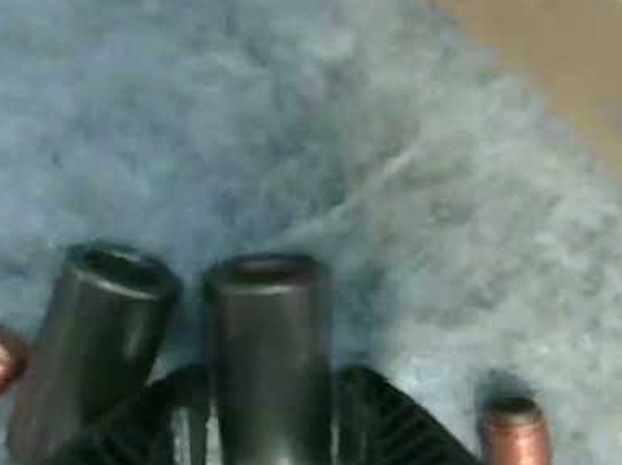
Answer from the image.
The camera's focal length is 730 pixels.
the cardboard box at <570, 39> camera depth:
3.1 inches
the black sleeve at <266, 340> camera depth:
4.1 inches
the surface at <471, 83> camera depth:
4.4 inches
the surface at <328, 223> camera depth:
4.6 inches
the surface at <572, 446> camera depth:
4.9 inches
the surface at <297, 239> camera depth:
4.6 inches
